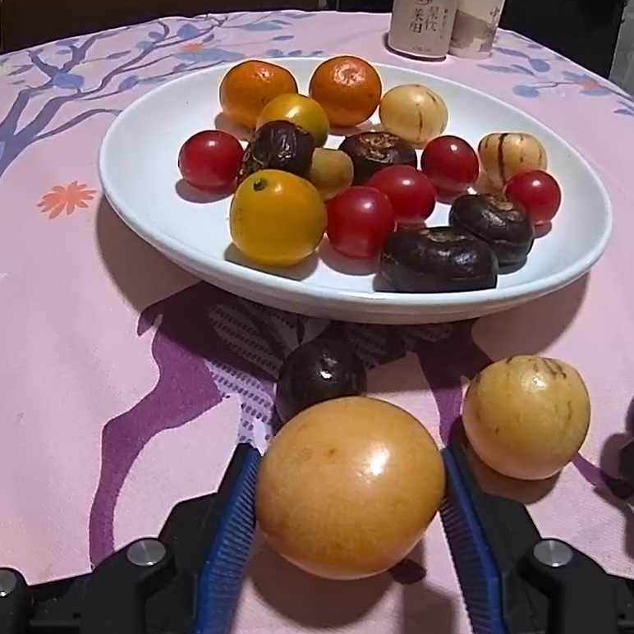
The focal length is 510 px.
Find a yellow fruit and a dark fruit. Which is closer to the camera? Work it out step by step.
Yellow fruit: pixel (279, 216), depth ≈ 17.7 cm
Dark fruit: pixel (324, 368), depth ≈ 14.7 cm
Comparison: 14.7 < 17.7
Closer: dark fruit
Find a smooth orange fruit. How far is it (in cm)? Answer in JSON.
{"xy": [347, 86], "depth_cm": 27.6}
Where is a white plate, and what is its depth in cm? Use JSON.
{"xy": [179, 220], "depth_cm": 21.2}
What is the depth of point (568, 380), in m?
0.14
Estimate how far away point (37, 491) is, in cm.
13.1
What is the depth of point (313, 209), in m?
0.18
